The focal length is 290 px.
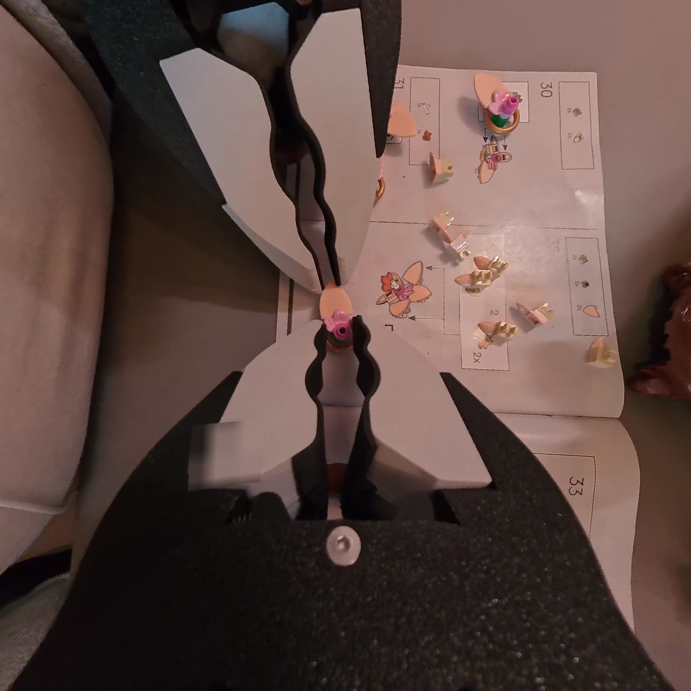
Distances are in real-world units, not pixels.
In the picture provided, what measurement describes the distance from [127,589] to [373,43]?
0.152 m

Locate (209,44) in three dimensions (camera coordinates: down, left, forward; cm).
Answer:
(-9.8, 4.4, 9.4)

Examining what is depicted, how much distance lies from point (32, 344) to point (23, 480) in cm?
5.6

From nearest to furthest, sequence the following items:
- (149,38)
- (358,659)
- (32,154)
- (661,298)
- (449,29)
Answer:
(358,659) < (149,38) < (32,154) < (661,298) < (449,29)

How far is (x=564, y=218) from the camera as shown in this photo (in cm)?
16.0

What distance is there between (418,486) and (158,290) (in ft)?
0.534

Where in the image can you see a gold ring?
[338, 347]

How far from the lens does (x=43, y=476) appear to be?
0.415 ft

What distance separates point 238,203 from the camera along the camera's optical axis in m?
0.109

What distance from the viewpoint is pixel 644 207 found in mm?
160

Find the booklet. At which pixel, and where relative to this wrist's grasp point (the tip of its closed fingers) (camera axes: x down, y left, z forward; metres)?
[523,209], offset (-0.065, -0.100, 0.018)

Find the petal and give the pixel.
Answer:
[334, 301]

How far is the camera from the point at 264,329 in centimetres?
15.5

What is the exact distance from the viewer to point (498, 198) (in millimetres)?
162

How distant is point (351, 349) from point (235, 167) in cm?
9.2

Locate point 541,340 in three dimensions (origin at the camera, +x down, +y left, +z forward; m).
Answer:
(-0.003, -0.102, 0.152)

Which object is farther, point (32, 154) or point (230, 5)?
point (32, 154)

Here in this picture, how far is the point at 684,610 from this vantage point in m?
0.135

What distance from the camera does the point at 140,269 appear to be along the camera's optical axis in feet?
0.523

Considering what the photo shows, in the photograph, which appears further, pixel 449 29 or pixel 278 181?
pixel 449 29
